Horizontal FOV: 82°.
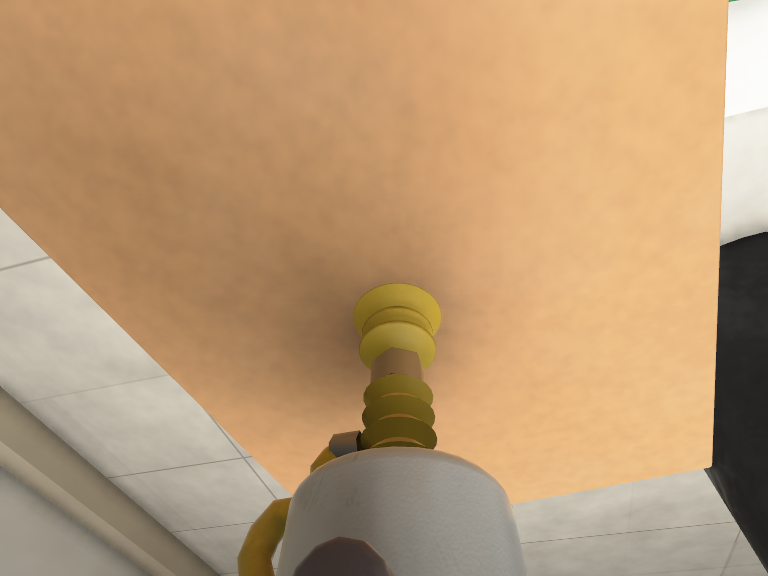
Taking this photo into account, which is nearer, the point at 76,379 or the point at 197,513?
the point at 76,379

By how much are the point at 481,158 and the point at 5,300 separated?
97.1cm

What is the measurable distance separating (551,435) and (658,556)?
1595 mm

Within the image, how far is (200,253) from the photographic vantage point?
4.42 inches

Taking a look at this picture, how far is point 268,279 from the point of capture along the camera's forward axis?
4.60 inches

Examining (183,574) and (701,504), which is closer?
(701,504)

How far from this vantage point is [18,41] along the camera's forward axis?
84mm

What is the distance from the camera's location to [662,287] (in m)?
0.12

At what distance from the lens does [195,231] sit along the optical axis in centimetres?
10.9

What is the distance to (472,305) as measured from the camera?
121 mm

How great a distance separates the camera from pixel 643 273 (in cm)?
11.4

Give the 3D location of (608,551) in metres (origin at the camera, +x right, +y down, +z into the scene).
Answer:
(0.671, 0.788, 1.313)

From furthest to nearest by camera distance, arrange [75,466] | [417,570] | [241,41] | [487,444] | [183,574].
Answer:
[183,574], [75,466], [487,444], [241,41], [417,570]

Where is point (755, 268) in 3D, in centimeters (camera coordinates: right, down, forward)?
(53.2, -2.8, 62.8)

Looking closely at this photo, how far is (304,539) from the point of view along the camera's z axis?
63 millimetres

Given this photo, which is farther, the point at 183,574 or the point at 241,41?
the point at 183,574

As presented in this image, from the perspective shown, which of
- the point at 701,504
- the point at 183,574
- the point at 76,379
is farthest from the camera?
the point at 183,574

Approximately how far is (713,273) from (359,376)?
101mm

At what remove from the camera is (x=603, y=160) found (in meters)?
0.10

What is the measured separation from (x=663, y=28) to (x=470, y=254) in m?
0.06

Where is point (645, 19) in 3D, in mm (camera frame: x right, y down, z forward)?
(48, -49, 81)

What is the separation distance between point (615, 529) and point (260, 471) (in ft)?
3.25

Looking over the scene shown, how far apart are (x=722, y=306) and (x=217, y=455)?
3.434 feet
